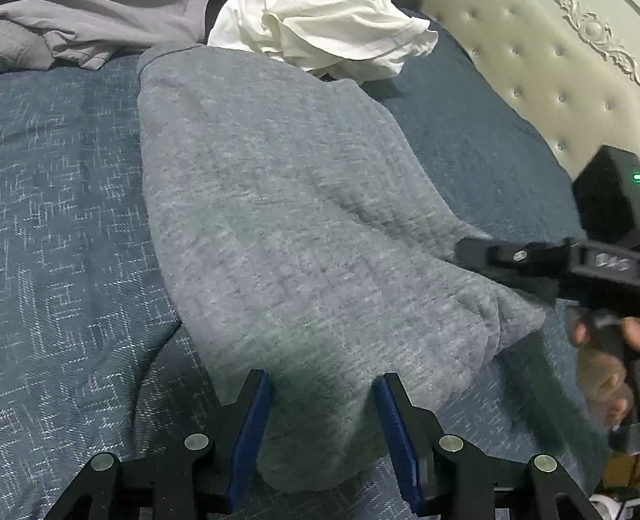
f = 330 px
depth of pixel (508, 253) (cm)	17
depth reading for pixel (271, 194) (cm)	17
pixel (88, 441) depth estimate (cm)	11
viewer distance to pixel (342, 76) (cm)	36
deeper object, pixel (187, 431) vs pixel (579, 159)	pixel (579, 159)
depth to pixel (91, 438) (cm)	12
